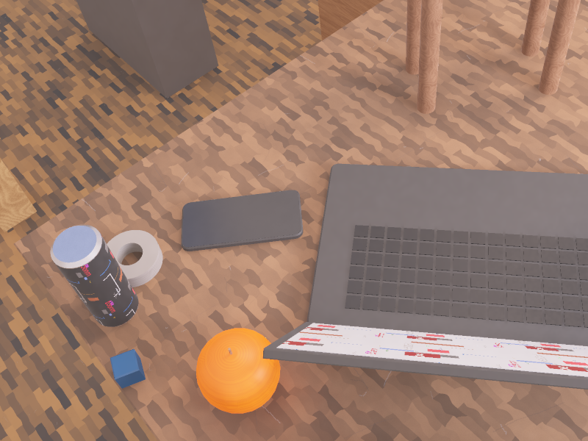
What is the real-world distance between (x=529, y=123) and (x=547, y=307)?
10.97 inches

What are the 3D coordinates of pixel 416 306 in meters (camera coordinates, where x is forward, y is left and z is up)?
(0.744, -0.132, -0.093)

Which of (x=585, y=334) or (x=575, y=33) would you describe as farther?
(x=575, y=33)

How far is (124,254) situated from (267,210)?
18.2 centimetres

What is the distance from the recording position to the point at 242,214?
0.850 meters

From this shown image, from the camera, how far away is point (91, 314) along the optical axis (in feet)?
2.625

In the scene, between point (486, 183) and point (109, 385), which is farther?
point (109, 385)

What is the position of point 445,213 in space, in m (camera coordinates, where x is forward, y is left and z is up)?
(0.812, -0.178, 0.008)

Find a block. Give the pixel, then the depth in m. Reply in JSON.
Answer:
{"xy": [127, 368], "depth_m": 0.724}

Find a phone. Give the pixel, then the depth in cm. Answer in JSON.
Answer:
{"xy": [241, 220], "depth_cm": 84.5}

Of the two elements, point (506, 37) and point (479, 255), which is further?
point (506, 37)

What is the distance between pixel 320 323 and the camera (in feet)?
2.448

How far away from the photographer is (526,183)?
0.824 metres

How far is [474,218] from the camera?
0.803 meters

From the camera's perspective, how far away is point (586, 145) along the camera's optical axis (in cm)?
86.3

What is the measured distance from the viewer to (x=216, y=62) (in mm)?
2339

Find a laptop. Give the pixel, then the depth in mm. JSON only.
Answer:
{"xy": [450, 275], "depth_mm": 762}

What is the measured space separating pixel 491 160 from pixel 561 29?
0.176m

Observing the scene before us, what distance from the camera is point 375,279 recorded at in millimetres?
769

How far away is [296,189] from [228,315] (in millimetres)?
192
